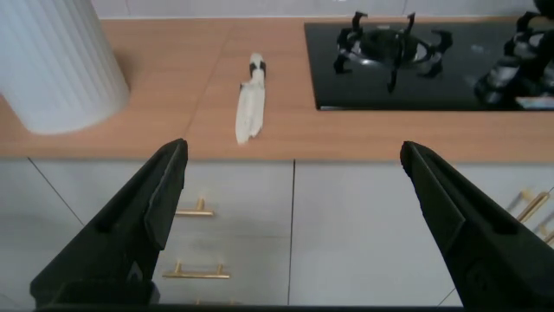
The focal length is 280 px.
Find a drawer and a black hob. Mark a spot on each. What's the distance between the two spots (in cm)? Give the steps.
Drawer: pixel (253, 258), depth ≈ 58.4 cm
Black hob: pixel (460, 59), depth ≈ 53.6 cm
Difference across the image ≈ 56.7 cm
Depth difference = 58.4 − 53.6 = 4.8 cm
Distance = √(difference across the image² + depth difference²) = √(56.7² + 4.8²) = 56.9 cm
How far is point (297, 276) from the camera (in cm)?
64.9
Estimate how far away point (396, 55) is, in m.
0.528
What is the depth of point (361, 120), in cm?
39.6
